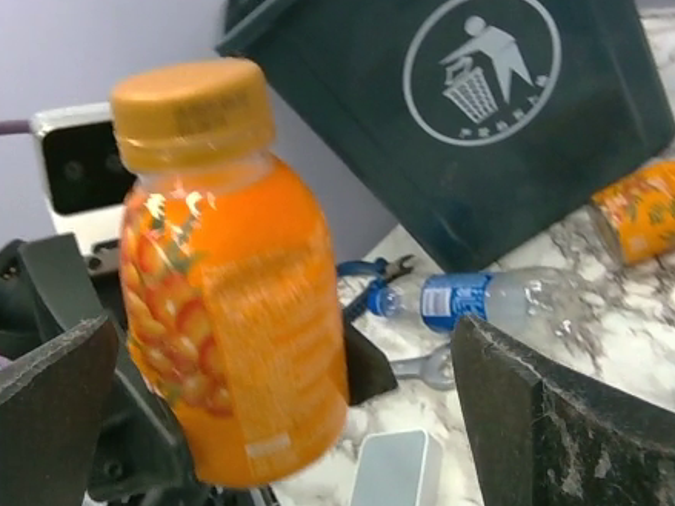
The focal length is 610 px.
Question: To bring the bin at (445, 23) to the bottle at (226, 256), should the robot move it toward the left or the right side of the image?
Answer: Left.

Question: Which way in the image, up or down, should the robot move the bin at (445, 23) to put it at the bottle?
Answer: Down.

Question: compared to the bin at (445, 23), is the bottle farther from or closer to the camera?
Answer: Closer.

